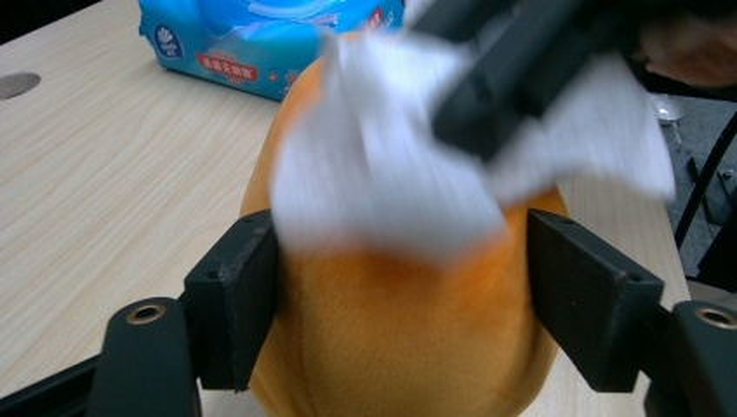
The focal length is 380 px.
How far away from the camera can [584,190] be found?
23.3cm

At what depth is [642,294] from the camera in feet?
0.210

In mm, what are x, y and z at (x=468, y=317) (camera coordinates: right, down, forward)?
(21, 23, 78)

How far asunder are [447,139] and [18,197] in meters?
0.289

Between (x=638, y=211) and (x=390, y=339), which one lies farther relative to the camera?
(x=638, y=211)

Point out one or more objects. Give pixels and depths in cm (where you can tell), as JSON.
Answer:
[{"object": "wipe", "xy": [383, 174]}, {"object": "plush toy", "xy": [391, 330], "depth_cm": 7.6}, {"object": "pack", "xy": [261, 40], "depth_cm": 26.2}]

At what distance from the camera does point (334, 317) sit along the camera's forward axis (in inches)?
2.98

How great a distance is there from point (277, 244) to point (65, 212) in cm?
21.8

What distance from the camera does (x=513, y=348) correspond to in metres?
0.082

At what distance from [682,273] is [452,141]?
20.0 cm

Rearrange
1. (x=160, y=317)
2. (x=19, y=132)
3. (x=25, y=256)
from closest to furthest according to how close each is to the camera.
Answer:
(x=160, y=317)
(x=25, y=256)
(x=19, y=132)

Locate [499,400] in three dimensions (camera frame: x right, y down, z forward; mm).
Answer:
(28, 42, 81)

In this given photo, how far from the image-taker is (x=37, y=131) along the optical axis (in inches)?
11.10

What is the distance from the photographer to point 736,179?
113.0 centimetres

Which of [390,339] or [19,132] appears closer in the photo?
[390,339]

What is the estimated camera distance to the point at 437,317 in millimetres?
77

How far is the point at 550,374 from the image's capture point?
158 millimetres

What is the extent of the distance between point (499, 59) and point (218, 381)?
77mm
